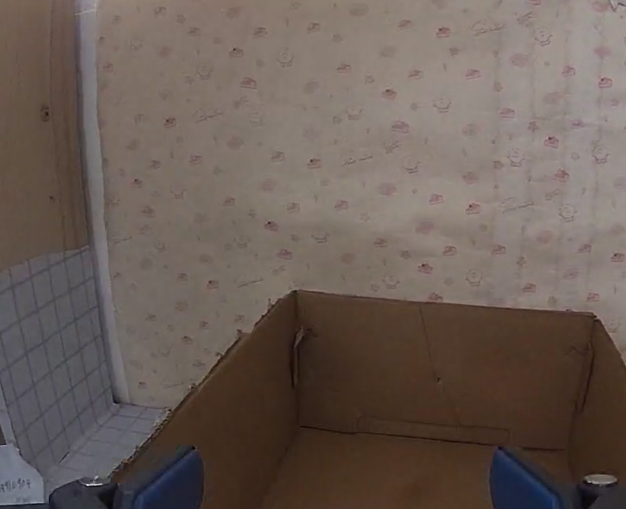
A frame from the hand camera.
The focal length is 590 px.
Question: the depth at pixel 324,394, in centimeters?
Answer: Maybe 44.1 cm.

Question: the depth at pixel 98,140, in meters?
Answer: 0.429 m or so.

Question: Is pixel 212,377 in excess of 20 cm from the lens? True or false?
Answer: true

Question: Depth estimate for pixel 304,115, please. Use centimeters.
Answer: Estimated at 39.2 cm.

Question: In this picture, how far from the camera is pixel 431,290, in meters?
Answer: The camera is 0.403 m from pixel 431,290.

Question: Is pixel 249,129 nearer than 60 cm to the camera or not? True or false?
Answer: true

